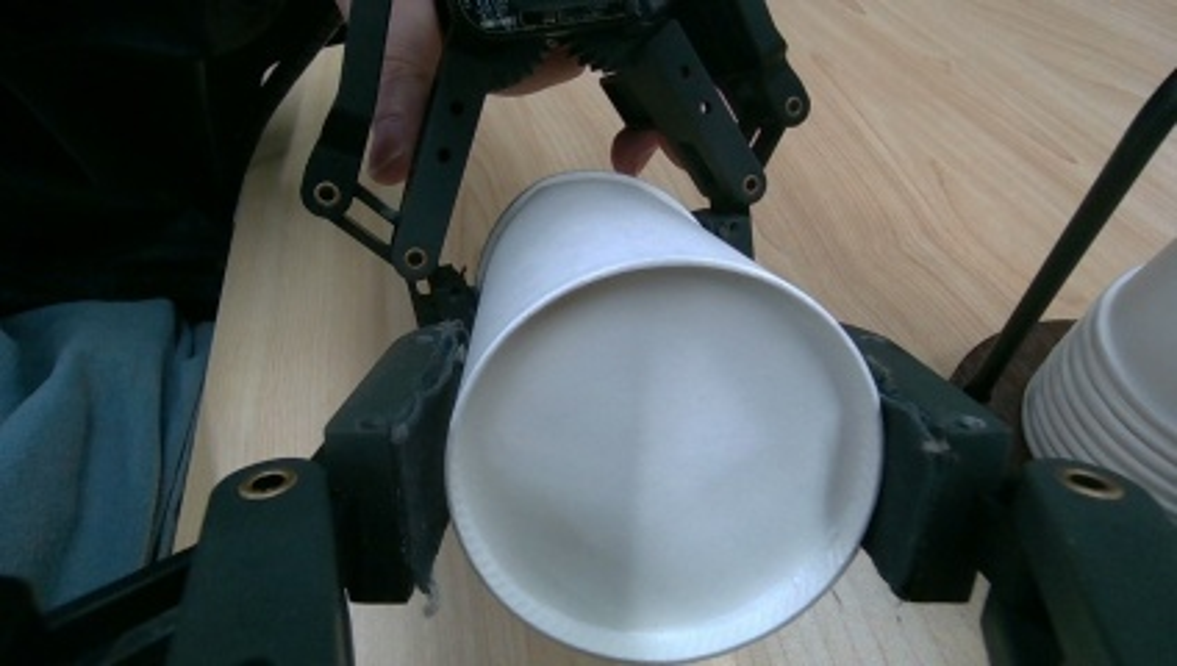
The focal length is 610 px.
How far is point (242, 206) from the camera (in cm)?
33.3
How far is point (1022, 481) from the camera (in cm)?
6.3
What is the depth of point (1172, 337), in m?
0.139
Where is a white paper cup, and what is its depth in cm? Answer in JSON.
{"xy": [664, 456], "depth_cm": 7.5}
